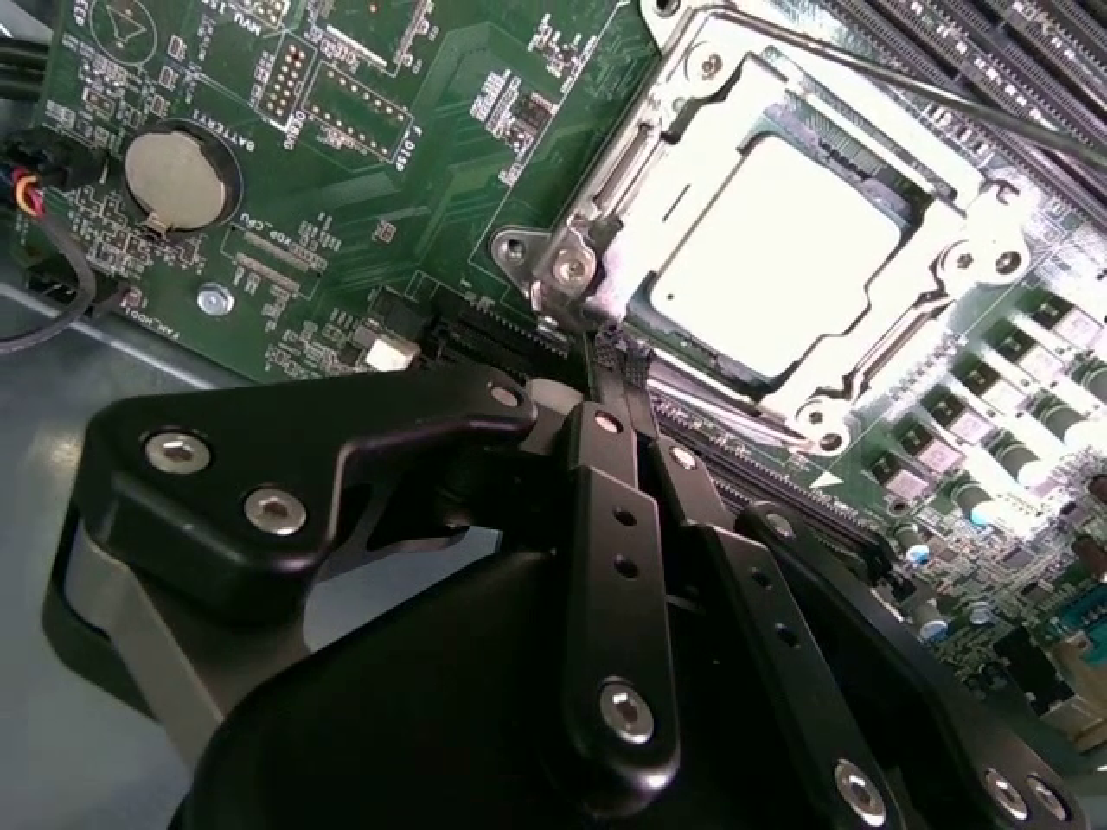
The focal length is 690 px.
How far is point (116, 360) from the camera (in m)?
0.15
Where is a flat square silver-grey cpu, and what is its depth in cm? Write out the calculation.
Position in the image: (779, 223)
Opposite edges: (719, 349), (840, 181)
Apparent span = √((840 - 719)² + (349 - 181)²) = 207 px
Actual span ≈ 4.2 cm
Depth = focal length × actual span / apparent span = 690 × 4.2 / 207 = 14.0 cm
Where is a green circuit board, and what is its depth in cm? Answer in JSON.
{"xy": [435, 106], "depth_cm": 13.6}
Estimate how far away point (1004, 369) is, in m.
0.16
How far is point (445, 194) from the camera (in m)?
0.14
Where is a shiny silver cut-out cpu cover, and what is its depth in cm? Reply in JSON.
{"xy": [694, 132], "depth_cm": 13.1}
